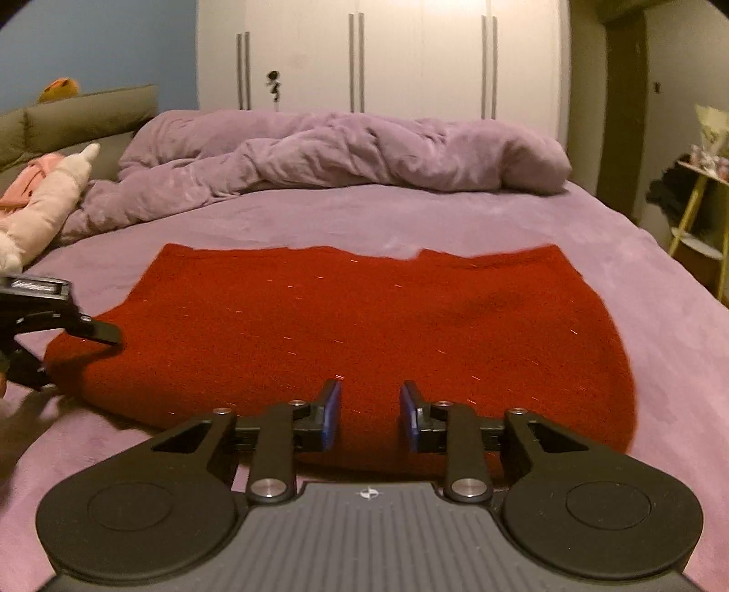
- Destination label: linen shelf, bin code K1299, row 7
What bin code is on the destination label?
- K1299
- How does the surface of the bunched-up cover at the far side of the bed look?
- It is rumpled, with many soft folds and creases.
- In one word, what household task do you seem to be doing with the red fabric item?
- Folding
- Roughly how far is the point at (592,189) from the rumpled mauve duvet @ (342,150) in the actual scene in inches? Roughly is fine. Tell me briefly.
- Best guess: 139 inches.
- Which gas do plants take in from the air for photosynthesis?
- Carbon dioxide
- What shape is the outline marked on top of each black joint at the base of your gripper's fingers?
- Oval
